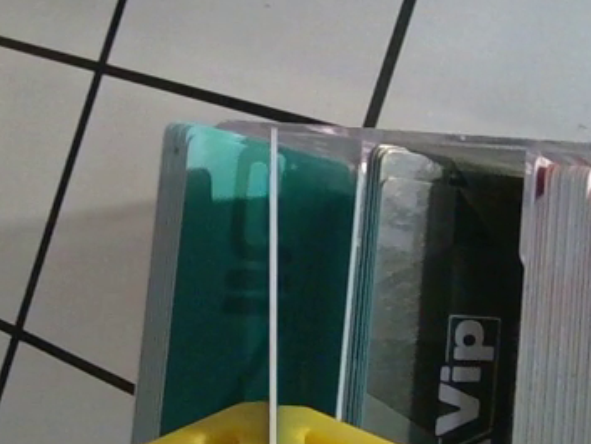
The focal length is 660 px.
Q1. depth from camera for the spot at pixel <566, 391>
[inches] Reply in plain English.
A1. Relative to the camera, the spot at pixel <566, 391> sits at a depth of 5.0 in.

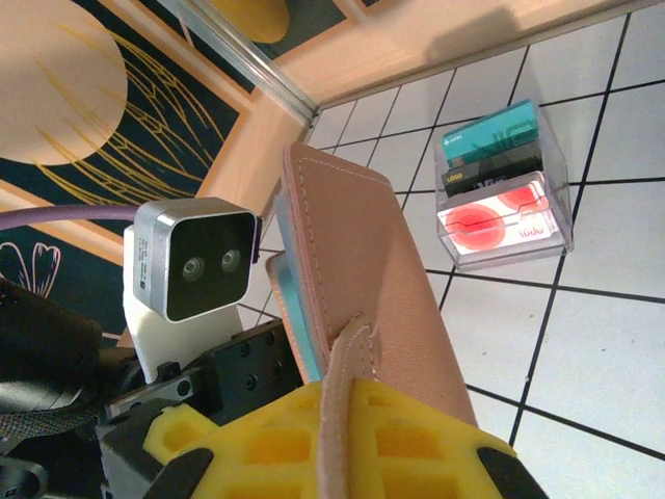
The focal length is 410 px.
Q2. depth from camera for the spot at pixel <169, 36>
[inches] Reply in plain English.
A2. Relative to the camera, the spot at pixel <169, 36> sits at a depth of 27.3 in.

